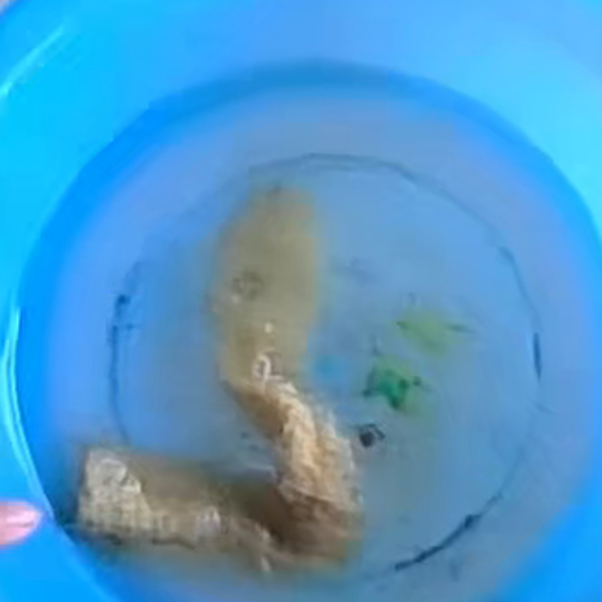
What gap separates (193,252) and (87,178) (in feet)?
0.200

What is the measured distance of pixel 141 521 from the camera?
1.766ft

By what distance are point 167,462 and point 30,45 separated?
184 mm

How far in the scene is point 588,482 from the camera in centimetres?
55.5

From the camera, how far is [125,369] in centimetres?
56.0

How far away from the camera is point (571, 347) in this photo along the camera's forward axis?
22.32 inches

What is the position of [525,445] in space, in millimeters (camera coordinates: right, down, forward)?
(101, 65, 572)

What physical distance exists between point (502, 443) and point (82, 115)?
0.764 feet

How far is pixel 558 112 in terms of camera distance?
1.696 ft

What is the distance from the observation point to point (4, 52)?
49.4cm

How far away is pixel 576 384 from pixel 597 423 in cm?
1.9

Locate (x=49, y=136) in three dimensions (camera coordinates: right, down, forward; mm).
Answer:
(-100, -65, 514)

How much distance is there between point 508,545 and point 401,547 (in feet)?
0.158

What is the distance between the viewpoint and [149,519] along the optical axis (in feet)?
1.766

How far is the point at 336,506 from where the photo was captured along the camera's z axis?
54.2cm

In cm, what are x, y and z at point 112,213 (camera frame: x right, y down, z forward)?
(-8.0, -3.7, 54.8)

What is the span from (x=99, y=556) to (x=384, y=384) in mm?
149

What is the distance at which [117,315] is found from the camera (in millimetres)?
558

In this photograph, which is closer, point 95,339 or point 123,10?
point 123,10

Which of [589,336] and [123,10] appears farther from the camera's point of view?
[589,336]
